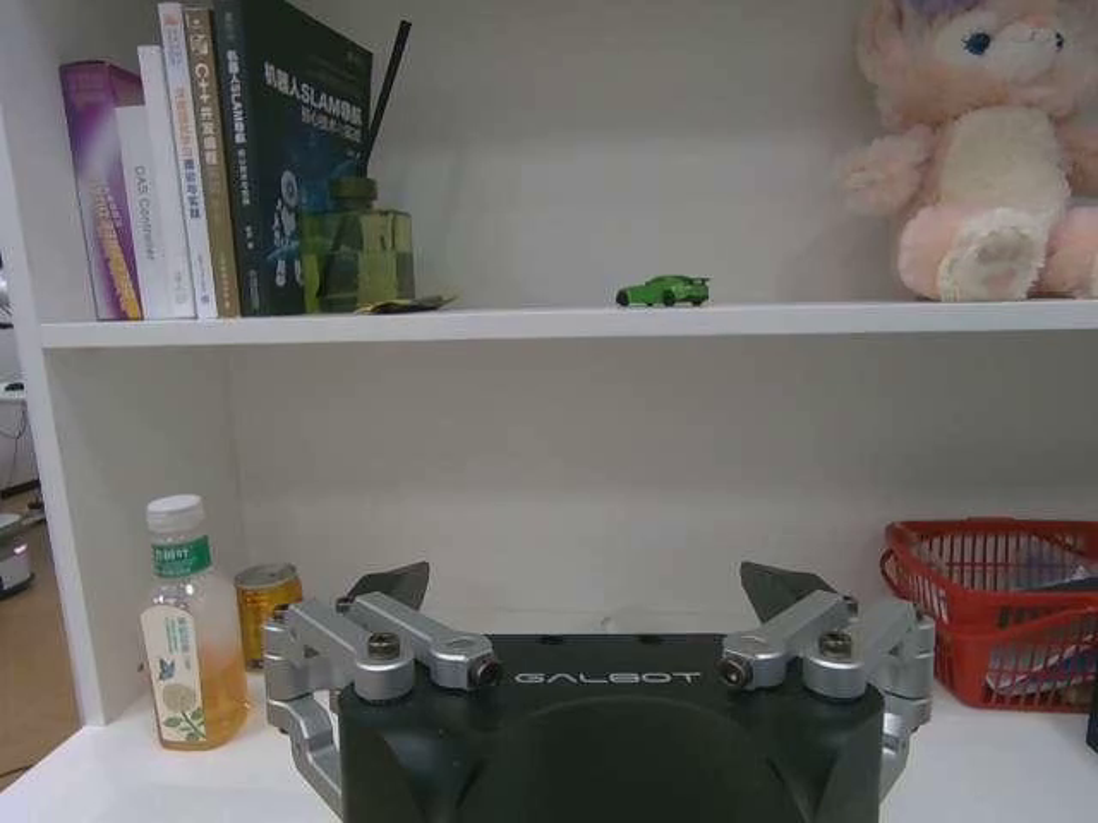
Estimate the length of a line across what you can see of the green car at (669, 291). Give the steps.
Actual size ≈ 7.9 cm
Edges: (616, 291), (709, 291)
Apparent size = 709 − 616 = 93 px
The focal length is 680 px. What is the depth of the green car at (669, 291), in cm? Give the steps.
Depth = focal length × actual size / apparent size = 680 × 7.9 / 93 = 57.8 cm
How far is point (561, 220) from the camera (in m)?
0.694
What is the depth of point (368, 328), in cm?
49.0
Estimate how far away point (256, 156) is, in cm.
53.2
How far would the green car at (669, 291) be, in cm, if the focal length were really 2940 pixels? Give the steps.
Depth = focal length × actual size / apparent size = 2940 × 7.9 / 93 = 249.7 cm
